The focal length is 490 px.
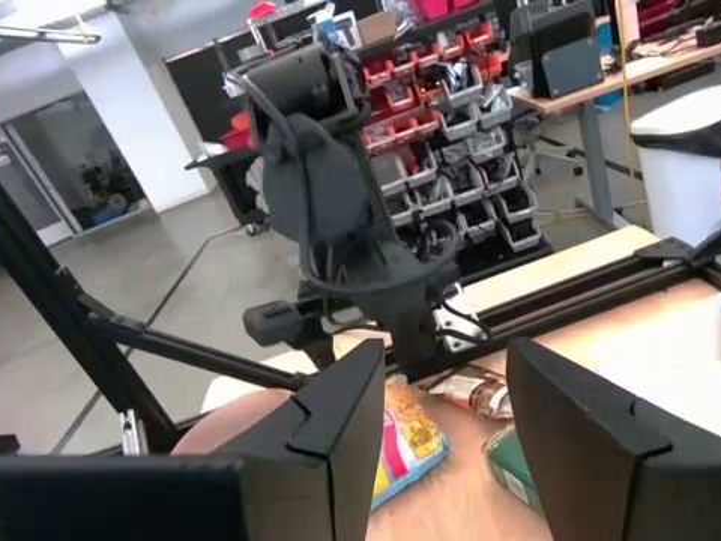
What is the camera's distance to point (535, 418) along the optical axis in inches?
3.36

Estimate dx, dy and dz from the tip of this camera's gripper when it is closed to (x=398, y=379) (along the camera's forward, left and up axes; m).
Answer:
(0.508, -0.031, -0.120)

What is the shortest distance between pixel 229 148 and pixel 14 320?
2.64 metres

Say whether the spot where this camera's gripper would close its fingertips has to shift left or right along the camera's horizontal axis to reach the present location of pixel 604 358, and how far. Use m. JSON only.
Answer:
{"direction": "right", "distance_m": 0.214}

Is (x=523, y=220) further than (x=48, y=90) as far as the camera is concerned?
No

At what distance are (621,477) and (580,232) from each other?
106.10 inches

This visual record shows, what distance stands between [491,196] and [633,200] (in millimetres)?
931

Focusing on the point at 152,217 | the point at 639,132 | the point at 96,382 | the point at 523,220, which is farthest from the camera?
the point at 152,217

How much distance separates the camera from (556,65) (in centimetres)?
199.7

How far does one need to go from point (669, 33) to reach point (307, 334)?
2.69 meters

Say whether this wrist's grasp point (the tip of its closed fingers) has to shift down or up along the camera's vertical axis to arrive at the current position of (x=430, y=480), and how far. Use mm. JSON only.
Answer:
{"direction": "down", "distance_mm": 192}

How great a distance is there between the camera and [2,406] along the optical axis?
10.602 feet

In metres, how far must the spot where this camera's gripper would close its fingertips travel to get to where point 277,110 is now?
0.28

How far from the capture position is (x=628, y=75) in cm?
193.0

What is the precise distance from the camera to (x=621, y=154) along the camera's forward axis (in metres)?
3.10

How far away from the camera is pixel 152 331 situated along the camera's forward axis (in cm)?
59.2

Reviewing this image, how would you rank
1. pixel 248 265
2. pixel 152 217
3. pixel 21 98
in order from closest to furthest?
pixel 248 265 → pixel 21 98 → pixel 152 217

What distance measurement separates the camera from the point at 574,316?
0.61m

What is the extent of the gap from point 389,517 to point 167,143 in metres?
5.56

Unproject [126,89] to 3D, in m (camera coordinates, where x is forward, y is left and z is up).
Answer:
(5.125, 2.376, 1.847)

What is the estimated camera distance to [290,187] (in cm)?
32.4

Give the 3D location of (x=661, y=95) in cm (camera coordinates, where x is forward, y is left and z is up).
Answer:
(338.2, -221.1, 128.5)

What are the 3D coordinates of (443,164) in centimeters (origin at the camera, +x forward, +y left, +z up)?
(223.4, -39.0, 49.1)

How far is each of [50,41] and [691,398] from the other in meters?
5.84

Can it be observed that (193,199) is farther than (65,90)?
Yes

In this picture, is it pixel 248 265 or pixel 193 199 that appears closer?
pixel 248 265

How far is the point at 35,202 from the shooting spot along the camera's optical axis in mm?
5310
